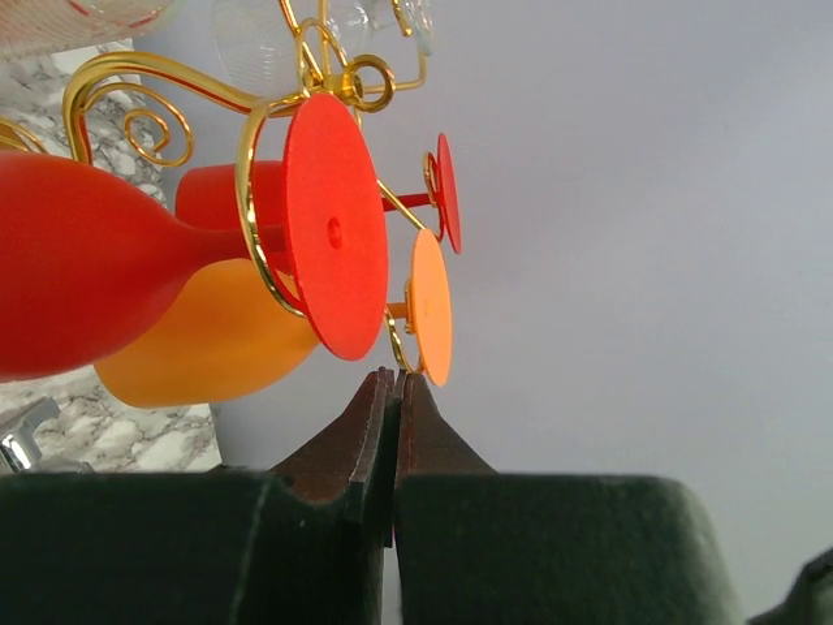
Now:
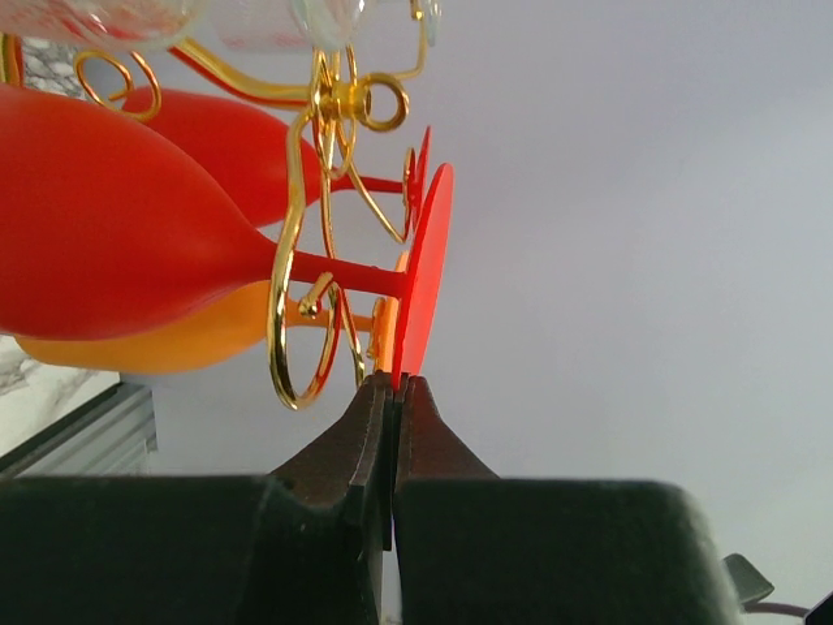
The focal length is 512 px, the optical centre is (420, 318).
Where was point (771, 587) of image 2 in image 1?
out of view
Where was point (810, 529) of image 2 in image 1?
out of view
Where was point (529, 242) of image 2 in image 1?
[585, 246]
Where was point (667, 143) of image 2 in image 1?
[703, 111]
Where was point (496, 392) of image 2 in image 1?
[589, 411]
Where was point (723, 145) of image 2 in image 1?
[766, 95]
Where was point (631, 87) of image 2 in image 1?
[650, 69]
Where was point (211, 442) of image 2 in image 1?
hidden
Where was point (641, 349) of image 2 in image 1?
[739, 332]
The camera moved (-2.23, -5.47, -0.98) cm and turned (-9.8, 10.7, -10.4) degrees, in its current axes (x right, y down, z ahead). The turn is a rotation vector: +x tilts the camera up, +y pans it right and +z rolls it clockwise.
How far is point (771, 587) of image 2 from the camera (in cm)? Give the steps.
Match in image 1: out of view, so can't triangulate
Estimated depth: about 24.8 cm
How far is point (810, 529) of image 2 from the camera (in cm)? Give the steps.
Match in image 1: out of view, so can't triangulate
Estimated depth: about 52.8 cm
